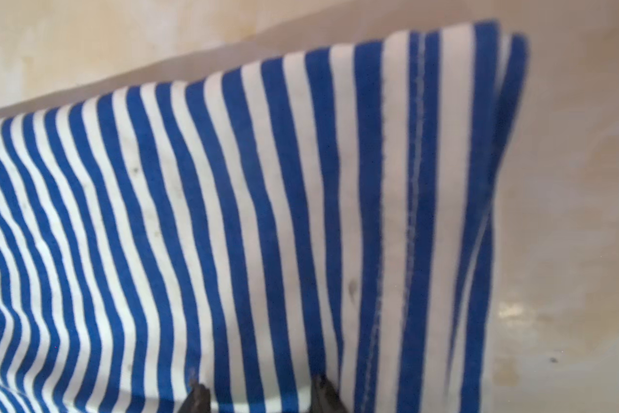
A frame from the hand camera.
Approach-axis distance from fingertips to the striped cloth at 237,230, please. ~17 mm
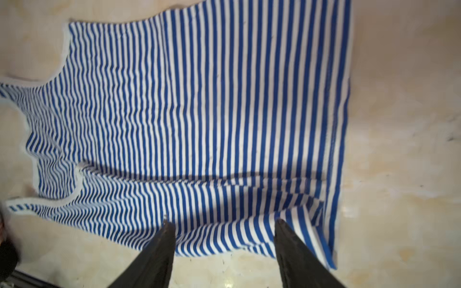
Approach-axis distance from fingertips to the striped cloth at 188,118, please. ~125 mm
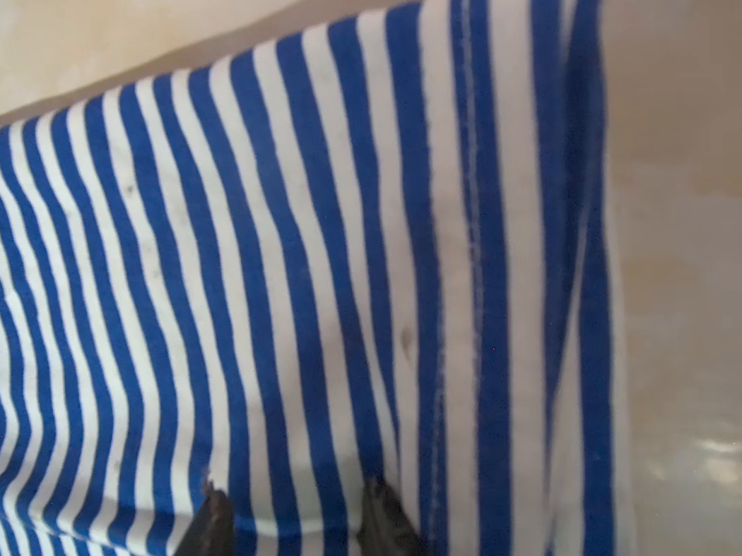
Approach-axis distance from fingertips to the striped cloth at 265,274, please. ~18 mm
